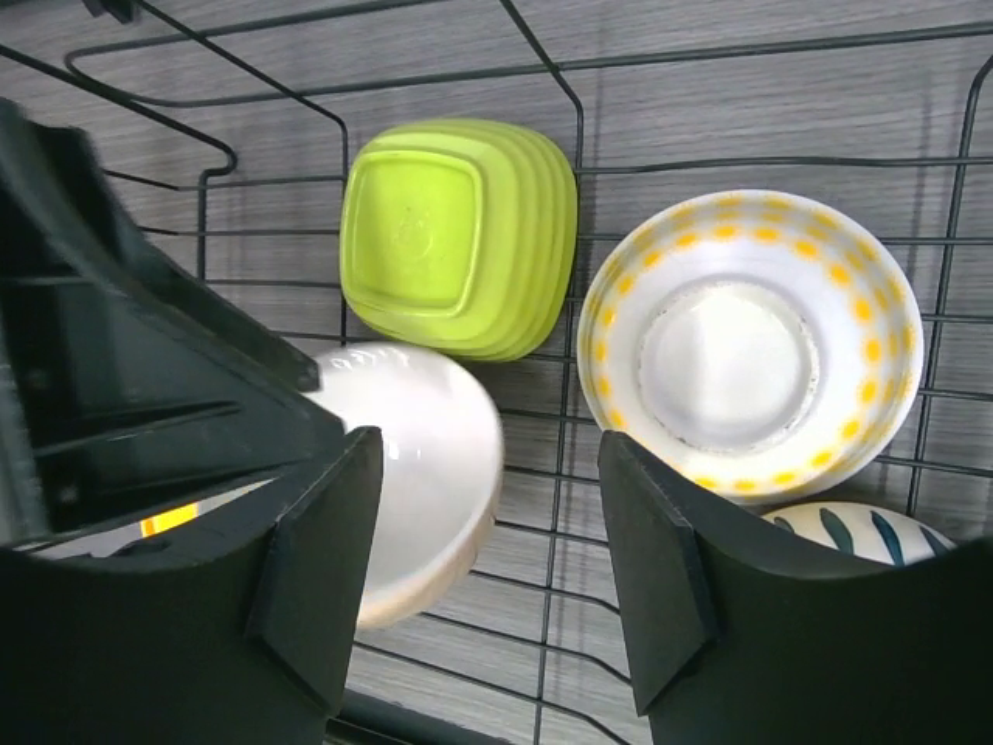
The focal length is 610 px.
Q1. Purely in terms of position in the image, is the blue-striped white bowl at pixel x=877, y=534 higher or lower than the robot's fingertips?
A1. lower

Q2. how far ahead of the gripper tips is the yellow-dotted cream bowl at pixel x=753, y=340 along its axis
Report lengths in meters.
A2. approx. 0.06 m

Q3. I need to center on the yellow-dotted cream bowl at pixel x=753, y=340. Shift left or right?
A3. right

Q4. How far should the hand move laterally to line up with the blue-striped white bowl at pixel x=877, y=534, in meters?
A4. 0.13 m to the right

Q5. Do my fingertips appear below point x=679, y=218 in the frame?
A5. yes

